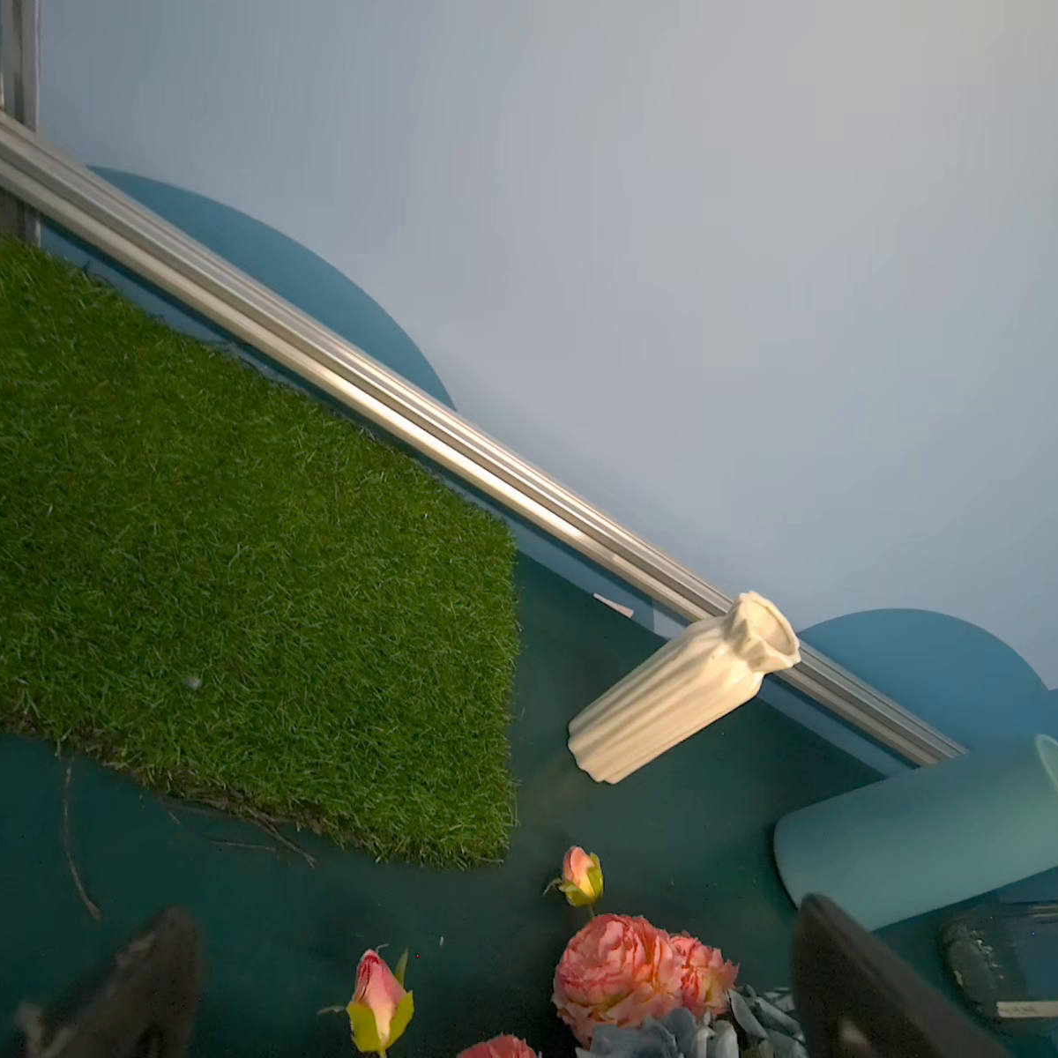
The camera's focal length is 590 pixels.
Input: Where along the depth axis is the pink bloom @ <620, 967>, counting from the camera? In mm, please.
Output: The pink bloom @ <620, 967> sits about 316 millimetres away.
Input: How long does the white ribbed vase measure from end to end? In mm, please.
Output: Around 173 millimetres long.
